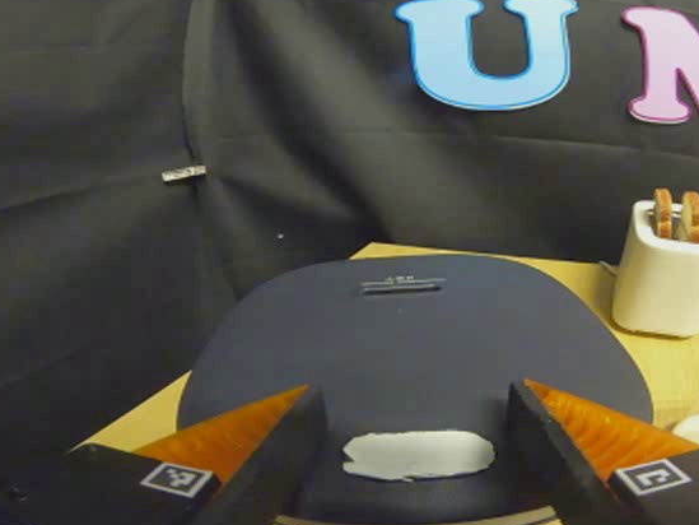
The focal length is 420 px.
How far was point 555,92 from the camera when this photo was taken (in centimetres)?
59.5

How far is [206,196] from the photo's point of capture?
39.67 inches

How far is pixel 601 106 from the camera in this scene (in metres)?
0.570

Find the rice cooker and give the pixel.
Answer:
(416, 352)

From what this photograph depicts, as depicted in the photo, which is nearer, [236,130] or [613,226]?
[613,226]

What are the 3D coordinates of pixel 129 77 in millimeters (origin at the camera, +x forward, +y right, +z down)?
(732, -522, -454)

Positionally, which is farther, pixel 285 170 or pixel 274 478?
pixel 285 170

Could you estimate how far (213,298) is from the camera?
44.38 inches

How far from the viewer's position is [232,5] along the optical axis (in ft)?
2.374

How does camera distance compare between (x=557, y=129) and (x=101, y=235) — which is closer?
(x=557, y=129)

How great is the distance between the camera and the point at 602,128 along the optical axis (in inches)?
23.18

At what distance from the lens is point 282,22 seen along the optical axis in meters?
0.713

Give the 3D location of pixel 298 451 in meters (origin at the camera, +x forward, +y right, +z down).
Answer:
(0.120, -0.019, 0.070)

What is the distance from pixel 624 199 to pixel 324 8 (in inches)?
29.18

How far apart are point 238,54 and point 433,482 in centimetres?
95.3

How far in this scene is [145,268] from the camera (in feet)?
3.063

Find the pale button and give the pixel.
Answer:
[419,454]

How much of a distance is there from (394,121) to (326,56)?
0.697 ft

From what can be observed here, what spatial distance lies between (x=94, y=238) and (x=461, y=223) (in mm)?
825
